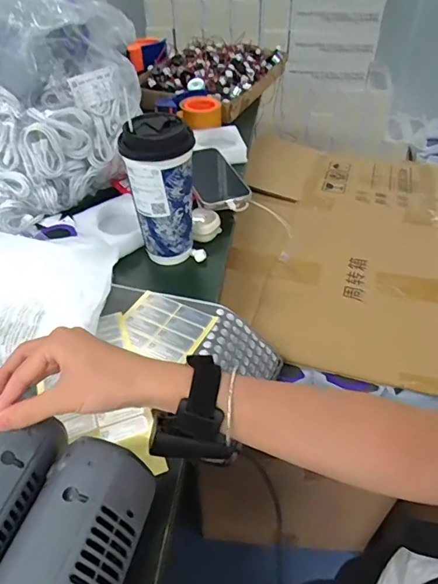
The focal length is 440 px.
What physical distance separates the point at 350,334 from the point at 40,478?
0.448m

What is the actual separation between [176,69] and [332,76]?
1.095 metres

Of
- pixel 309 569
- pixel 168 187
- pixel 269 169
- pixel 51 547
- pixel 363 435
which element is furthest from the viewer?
pixel 269 169

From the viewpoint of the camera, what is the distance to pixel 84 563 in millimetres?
288

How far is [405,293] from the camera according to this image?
68.6 cm

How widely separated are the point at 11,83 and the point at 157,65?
0.537 meters

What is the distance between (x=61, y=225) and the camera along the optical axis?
2.199 feet

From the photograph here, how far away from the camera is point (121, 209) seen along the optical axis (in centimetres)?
66.7

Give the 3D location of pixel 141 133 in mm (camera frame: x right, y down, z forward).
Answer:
(-86, -176, 489)

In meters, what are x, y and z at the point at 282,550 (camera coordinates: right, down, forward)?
(0.147, 0.599, 1.021)

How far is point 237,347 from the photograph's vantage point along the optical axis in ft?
1.728

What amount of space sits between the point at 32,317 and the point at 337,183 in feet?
2.268

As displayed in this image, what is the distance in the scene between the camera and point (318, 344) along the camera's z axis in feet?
2.090

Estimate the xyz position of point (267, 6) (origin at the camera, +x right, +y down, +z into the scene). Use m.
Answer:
(0.168, -0.995, 1.536)

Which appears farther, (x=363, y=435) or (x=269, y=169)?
(x=269, y=169)

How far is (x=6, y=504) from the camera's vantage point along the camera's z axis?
0.317 metres

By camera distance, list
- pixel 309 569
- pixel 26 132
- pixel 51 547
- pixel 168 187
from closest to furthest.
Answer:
pixel 51 547, pixel 168 187, pixel 26 132, pixel 309 569

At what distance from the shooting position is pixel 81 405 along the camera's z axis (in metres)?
0.332

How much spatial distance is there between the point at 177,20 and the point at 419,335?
152.6 centimetres

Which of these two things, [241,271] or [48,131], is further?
[241,271]

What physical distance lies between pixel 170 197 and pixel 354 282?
13.60 inches

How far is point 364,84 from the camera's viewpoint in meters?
1.813

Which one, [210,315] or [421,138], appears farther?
[421,138]
